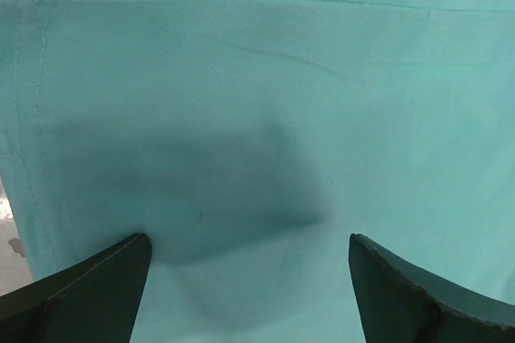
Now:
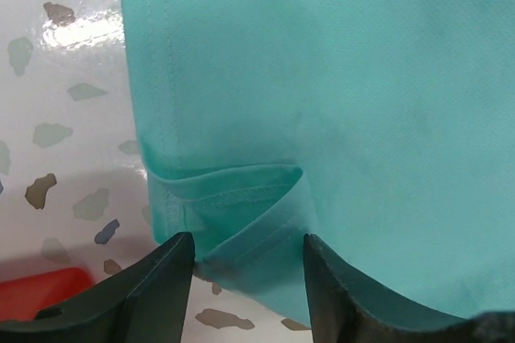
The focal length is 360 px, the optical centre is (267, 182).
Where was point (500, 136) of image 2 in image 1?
hidden
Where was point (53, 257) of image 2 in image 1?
out of view
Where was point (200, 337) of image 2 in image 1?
out of view
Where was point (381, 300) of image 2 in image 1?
on the gripper
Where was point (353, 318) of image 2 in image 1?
on the gripper
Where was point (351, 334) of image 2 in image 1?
on the gripper
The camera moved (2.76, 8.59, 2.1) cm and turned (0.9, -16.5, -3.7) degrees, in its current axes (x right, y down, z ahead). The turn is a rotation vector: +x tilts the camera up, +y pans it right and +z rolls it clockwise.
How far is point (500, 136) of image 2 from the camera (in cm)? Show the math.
Same point in image 1: hidden, so can't triangulate
Depth ≈ 16.3 cm
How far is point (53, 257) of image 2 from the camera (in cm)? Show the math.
Same point in image 1: out of view, so can't triangulate
Depth ≈ 17.1 cm
